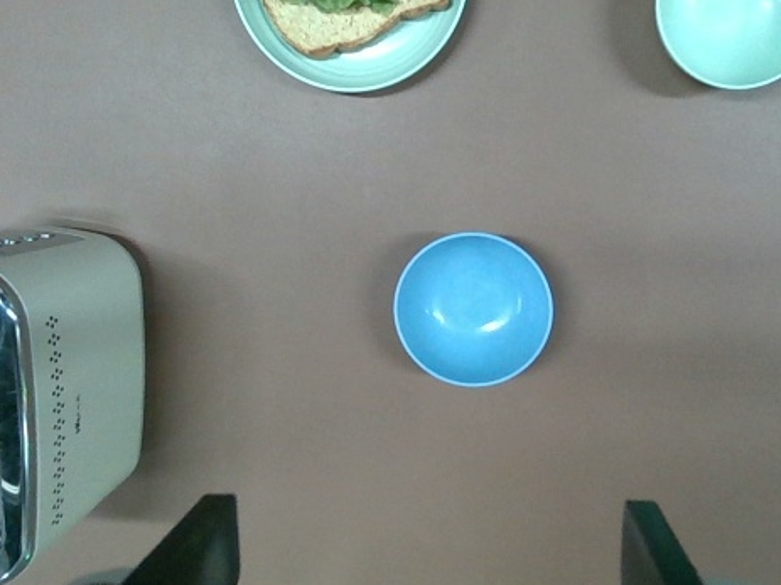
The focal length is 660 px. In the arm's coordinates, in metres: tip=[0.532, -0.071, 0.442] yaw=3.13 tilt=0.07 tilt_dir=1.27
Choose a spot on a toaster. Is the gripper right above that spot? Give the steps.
Toaster: at (34, 307)
Where the gripper would land: (471, 281)
Error right in the image ≈ -0.302 m
Error up in the image ≈ 0.010 m (measured in the arm's xy plane; from this camera angle, the point appears below the landing spot)
Image right, in the arm's axes = (cos(yaw), sin(yaw)) = (cos(3.13), sin(3.13)) = (-1.000, 0.012)
Image up, in the arm's axes = (-sin(yaw), cos(yaw)) = (-0.012, -1.000)
Move = error right · image right + error up · image up = -0.302 · (-1.000, 0.012) + 0.010 · (-0.012, -1.000) = (0.302, -0.014) m
New position = tip + move = (0.532, -0.071) + (0.302, -0.014) = (0.834, -0.085) m
Distance to move = √(0.302² + (-0.014)²) = 0.302 m
Lined up (within 0.02 m)? 0.302 ≥ 0.02, so no
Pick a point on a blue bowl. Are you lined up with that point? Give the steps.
Blue bowl: at (473, 305)
Where the gripper would land: (471, 281)
Error right in the image ≈ 0.001 m
Error up in the image ≈ -0.023 m
Image right, in the arm's axes = (cos(yaw), sin(yaw)) = (cos(3.13), sin(3.13)) = (-1.000, 0.012)
Image up, in the arm's axes = (-sin(yaw), cos(yaw)) = (-0.012, -1.000)
Move = error right · image right + error up · image up = 0.001 · (-1.000, 0.012) + (-0.023) · (-0.012, -1.000) = (-0.001, 0.023) m
New position = tip + move = (0.532, -0.071) + (-0.001, 0.023) = (0.531, -0.048) m
Distance to move = √((-0.001)² + 0.023²) = 0.023 m
Lined up (within 0.02 m)? 0.023 ≥ 0.02, so no
